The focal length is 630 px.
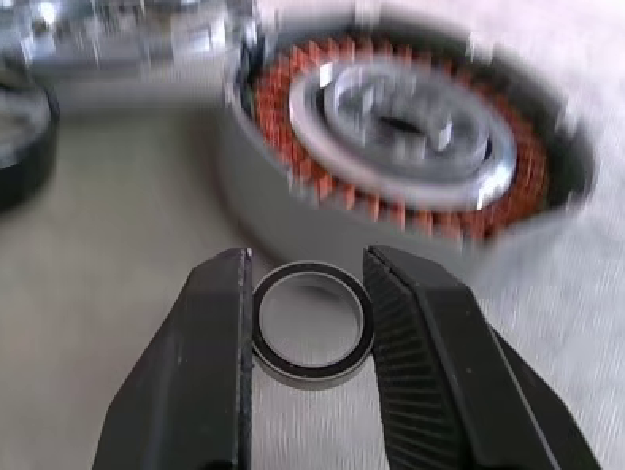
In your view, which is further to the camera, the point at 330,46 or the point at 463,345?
the point at 330,46

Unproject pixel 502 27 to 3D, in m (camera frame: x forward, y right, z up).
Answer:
(0.270, 0.079, 0.088)

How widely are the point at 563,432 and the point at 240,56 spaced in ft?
0.402

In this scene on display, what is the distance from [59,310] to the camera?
127mm

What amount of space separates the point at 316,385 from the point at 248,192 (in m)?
0.061

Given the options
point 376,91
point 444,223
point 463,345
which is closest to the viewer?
point 463,345

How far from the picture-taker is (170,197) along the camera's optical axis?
15.8 cm

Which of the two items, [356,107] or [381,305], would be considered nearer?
[381,305]

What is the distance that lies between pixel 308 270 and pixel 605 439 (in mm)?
82

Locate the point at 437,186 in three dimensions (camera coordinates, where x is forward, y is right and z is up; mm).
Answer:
(146, 28, 11)

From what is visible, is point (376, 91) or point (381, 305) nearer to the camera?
point (381, 305)

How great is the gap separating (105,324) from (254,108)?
0.211ft

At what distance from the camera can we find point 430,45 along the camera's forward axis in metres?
0.190

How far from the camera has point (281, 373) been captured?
8.9cm

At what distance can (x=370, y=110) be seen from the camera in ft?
0.528

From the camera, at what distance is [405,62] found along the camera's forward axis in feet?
0.594

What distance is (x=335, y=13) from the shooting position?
18.3 centimetres

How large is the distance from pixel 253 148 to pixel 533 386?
83 millimetres

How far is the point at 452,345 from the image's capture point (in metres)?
0.073

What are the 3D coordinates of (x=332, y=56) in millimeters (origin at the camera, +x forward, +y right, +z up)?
(175, 5, 50)

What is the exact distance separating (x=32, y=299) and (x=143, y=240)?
0.030 meters

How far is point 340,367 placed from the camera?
0.091 metres

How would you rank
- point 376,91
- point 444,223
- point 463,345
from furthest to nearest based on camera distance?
point 376,91 → point 444,223 → point 463,345
